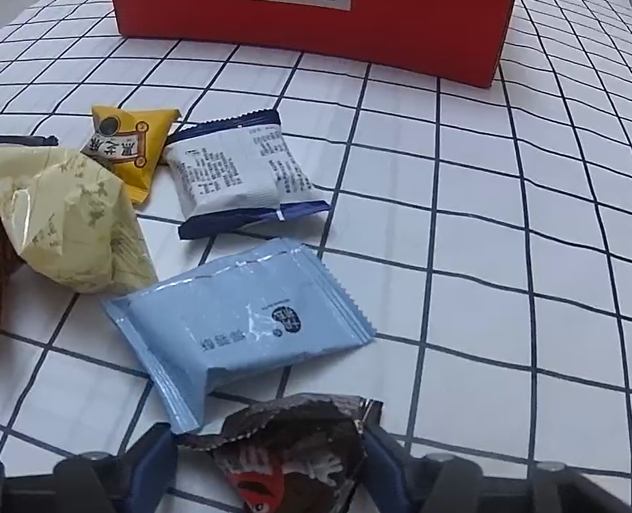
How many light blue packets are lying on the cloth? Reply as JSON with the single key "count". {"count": 1}
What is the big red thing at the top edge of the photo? It looks like the lower part of a red box.
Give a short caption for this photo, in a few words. Wrapped snacks on a checked tablecloth
With point <473, 497> as zero, what's the depth of the point at <287, 466>? 5.0 centimeters
Judging from the image, how far is point <277, 496> from the point at <287, 466>? 0.9 centimeters
Compute the depth of point <294, 97> in camera coordinates. 30.1 centimeters
